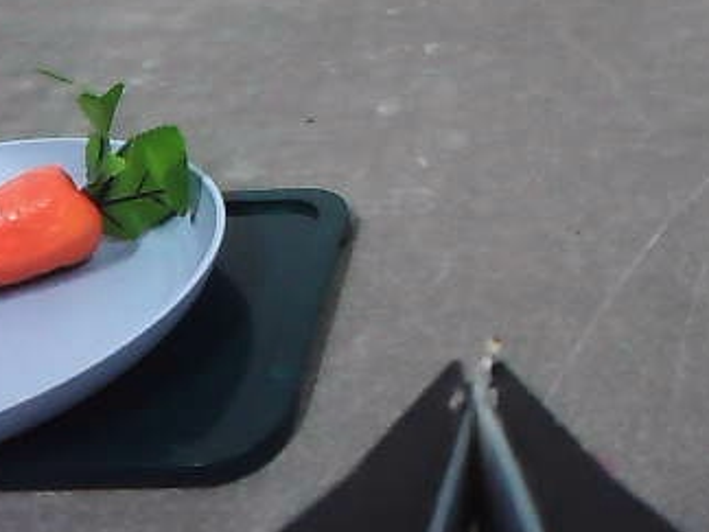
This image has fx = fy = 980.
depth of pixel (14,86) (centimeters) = 58.4
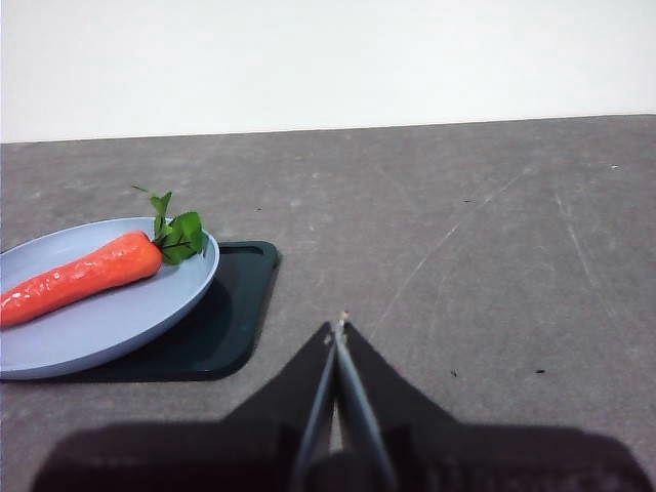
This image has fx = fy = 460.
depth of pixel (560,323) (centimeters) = 31.8
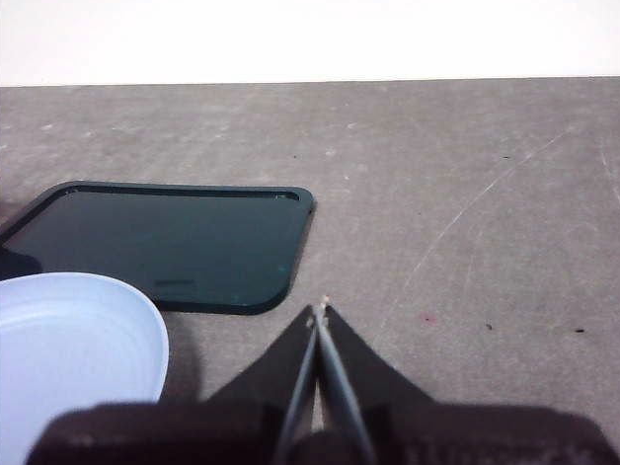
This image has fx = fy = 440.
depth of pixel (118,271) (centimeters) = 33.5
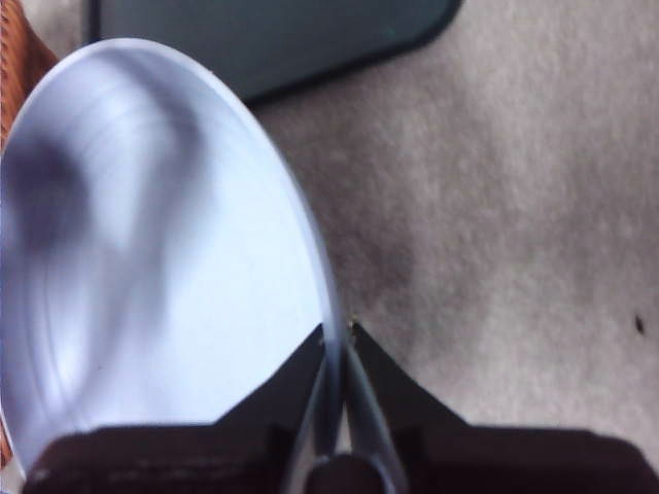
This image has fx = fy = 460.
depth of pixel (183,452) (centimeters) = 5.4
